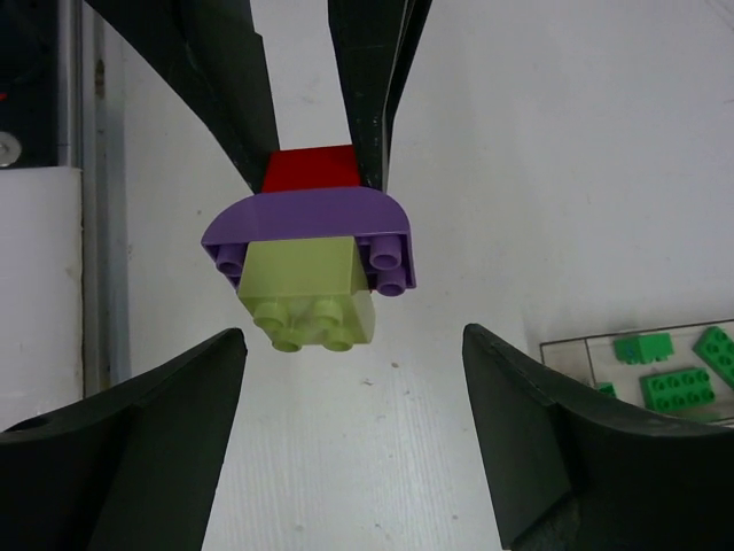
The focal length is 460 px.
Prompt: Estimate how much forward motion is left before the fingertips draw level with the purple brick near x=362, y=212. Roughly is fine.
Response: 0.02 m

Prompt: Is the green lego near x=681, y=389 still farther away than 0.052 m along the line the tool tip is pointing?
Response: yes

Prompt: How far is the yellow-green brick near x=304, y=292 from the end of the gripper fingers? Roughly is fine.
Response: 0.03 m

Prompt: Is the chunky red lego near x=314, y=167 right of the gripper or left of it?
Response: left

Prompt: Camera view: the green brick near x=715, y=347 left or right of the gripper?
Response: right

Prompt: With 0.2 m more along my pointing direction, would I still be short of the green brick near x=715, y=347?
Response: no

